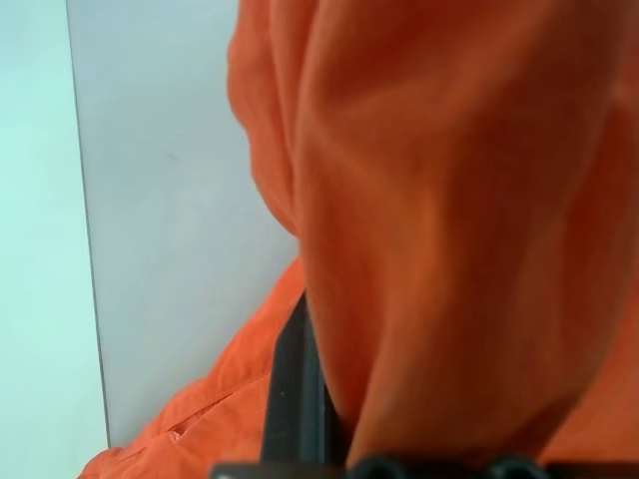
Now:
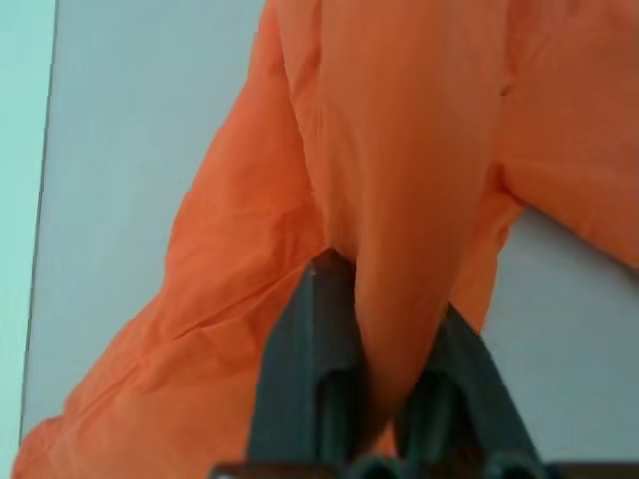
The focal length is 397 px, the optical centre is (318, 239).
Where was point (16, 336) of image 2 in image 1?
out of view
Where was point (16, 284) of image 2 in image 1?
out of view
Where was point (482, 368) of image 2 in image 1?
on the gripper
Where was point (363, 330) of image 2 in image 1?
moved
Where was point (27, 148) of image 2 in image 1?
[69, 356]
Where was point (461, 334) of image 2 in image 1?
on the gripper
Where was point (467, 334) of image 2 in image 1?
on the gripper
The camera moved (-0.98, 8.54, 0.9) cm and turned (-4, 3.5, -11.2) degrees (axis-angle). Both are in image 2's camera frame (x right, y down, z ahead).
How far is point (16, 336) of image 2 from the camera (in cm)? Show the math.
Match in image 1: out of view, so can't triangulate
Depth by eye ≈ 21.6 cm
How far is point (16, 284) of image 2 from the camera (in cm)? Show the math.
Match in image 1: out of view, so can't triangulate
Depth by eye ≈ 22.5 cm
